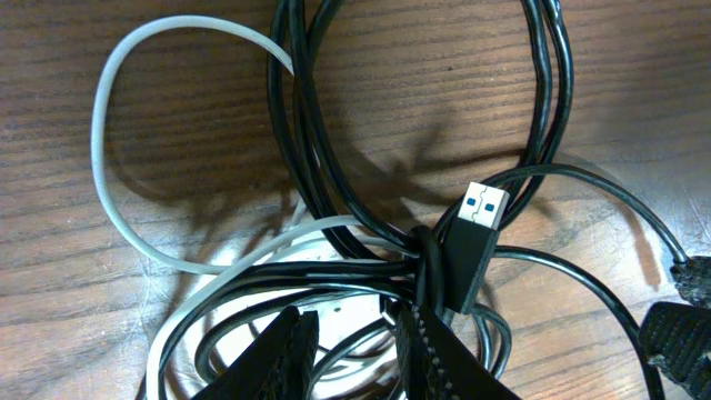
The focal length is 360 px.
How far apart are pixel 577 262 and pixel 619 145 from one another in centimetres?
5.7

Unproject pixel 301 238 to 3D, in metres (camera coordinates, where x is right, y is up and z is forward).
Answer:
(-0.021, -0.014, 0.132)

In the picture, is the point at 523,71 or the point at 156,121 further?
the point at 523,71

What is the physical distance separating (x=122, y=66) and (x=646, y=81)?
0.20 meters

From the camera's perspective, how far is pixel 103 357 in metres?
0.13

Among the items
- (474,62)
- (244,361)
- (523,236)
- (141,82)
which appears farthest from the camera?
(523,236)

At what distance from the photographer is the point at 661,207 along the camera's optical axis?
17.5cm

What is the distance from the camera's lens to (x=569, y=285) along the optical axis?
0.17m

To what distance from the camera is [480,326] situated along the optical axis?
0.514ft

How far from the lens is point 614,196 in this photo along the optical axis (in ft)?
0.53

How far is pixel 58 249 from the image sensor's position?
0.12 metres

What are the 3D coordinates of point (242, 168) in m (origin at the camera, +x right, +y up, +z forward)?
(-0.039, 0.011, 0.122)

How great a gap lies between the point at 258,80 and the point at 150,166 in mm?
44

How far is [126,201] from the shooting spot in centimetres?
11.6

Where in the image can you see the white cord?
[99, 167]

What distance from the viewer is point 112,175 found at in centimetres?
11.3

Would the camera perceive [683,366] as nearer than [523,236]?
Yes

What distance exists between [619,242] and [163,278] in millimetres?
202

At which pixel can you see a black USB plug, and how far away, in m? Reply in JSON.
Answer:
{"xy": [487, 208], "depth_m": 0.109}
